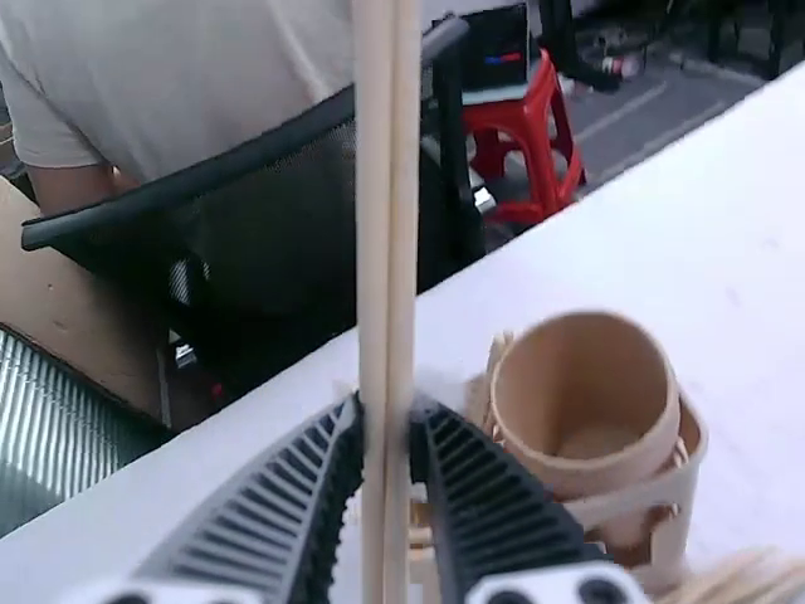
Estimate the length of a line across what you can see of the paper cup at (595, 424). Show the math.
Physical span ≈ 7.7 cm
Edge pixels: (554, 319), (620, 488)
Span in the image = √((620 - 554)² + (488 - 319)²) = 181 px
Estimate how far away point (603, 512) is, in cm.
24.1
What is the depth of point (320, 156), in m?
0.623
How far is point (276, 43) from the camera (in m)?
0.536
